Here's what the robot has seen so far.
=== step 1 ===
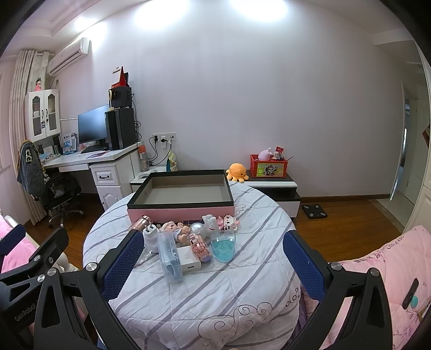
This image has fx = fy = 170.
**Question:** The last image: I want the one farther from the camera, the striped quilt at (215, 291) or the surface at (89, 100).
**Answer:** The surface at (89, 100).

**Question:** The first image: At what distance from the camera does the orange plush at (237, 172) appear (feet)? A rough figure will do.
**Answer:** 4 ft.

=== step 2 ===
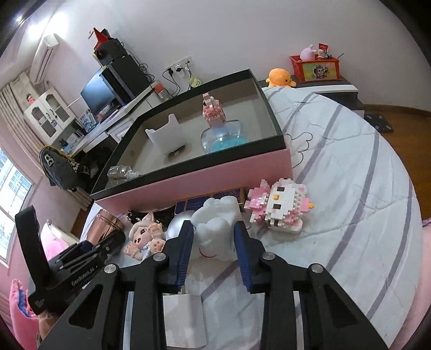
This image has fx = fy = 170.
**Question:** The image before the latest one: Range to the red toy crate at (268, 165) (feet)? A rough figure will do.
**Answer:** 5 ft.

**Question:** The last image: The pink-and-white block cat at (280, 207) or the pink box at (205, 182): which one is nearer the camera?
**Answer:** The pink-and-white block cat.

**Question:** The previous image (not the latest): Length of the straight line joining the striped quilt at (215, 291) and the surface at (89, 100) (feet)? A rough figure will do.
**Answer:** 7 ft.

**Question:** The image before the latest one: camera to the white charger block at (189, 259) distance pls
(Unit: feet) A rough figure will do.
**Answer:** 1 ft.

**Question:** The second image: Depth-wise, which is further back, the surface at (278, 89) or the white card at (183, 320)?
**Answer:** The surface at (278, 89).

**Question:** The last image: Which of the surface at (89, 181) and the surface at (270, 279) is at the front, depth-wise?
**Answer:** The surface at (270, 279).

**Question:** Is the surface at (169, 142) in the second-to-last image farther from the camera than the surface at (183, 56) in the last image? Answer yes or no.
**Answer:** Yes.

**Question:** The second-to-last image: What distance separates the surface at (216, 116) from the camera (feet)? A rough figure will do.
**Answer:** 5 ft.

